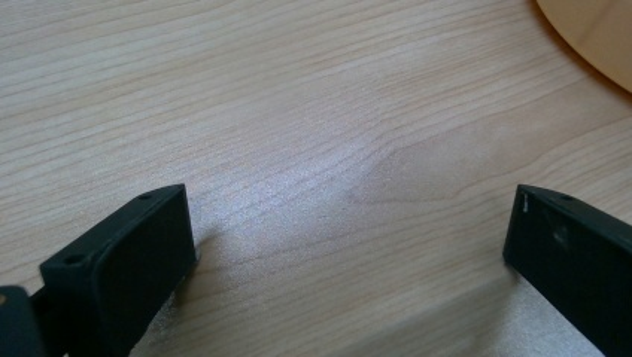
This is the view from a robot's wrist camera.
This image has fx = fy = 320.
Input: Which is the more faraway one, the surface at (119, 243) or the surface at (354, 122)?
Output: surface at (354, 122)
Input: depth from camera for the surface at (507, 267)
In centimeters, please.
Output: 9.9
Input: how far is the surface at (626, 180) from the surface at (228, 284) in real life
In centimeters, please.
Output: 13.8
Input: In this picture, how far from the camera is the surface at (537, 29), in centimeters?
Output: 14.3
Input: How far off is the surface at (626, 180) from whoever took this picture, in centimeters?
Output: 11.2
